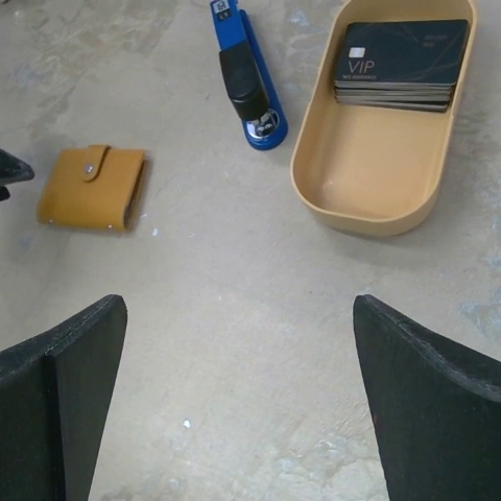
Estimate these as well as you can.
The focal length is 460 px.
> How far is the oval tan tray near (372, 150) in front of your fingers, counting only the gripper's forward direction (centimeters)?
20.2
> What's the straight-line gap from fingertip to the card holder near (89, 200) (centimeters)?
31.2
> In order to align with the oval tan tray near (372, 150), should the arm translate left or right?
right
